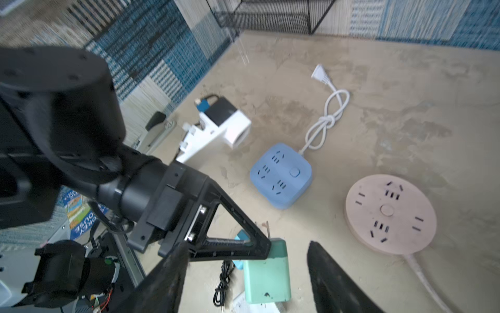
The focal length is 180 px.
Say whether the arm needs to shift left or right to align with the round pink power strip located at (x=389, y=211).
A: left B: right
B
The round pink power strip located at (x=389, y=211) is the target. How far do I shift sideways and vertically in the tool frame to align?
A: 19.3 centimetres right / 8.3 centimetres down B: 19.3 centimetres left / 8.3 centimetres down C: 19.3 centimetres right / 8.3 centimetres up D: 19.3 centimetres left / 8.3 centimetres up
A
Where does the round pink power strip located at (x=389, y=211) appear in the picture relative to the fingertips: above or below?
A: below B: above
B
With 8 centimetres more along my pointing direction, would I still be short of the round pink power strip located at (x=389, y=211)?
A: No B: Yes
B
